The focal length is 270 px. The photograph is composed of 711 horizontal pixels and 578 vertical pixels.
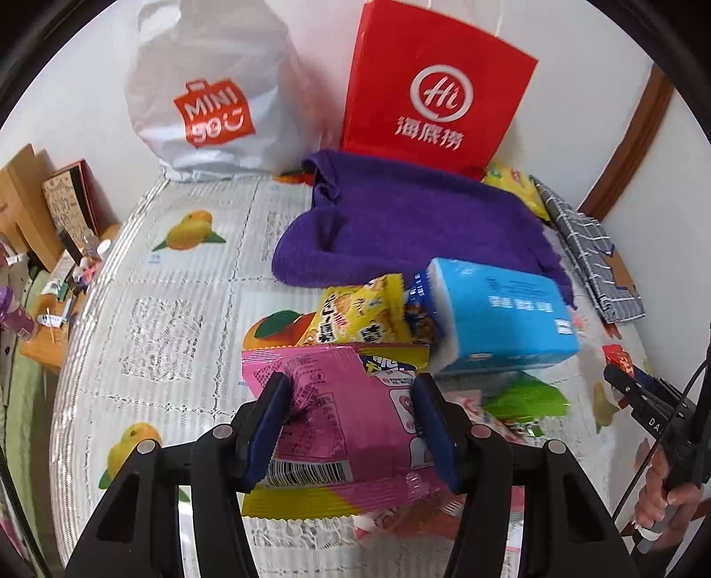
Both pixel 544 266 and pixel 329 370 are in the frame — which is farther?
pixel 544 266

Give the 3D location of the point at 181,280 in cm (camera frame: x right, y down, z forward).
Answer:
(-16.3, -2.7, 22.5)

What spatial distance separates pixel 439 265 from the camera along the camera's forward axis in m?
0.21

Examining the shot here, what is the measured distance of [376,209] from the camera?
1.056ft

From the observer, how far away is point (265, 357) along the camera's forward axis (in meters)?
0.12

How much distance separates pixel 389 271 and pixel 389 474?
17.0cm

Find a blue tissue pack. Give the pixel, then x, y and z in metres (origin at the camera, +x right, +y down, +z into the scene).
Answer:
[497, 320], at (0.111, 0.009, 0.185)

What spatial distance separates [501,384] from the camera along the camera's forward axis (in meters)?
0.22

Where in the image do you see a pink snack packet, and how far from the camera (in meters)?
[347,422], 0.092 meters

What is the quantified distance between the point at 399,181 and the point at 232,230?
0.795ft

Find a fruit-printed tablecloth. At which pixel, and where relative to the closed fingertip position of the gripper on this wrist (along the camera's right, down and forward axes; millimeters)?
[169, 311], offset (-162, -32, 75)

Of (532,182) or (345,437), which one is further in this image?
(532,182)

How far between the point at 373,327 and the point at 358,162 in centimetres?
26.5

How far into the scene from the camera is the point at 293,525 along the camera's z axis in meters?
0.14

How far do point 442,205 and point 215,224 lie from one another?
0.30m

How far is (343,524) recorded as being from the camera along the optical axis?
14.1 cm

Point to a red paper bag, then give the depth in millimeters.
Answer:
[436,98], 265 millimeters

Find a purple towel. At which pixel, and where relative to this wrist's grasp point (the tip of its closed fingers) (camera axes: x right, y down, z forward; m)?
(409, 231), offset (0.070, -0.126, 0.179)

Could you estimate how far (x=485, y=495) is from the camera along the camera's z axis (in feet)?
0.16

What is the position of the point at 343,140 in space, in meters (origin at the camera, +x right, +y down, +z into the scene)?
(-0.010, -0.236, 0.330)

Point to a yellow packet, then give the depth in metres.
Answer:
[355,315], 0.184 metres

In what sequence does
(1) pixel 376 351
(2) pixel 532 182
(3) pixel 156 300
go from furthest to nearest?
(2) pixel 532 182
(3) pixel 156 300
(1) pixel 376 351

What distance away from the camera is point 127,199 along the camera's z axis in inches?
17.32
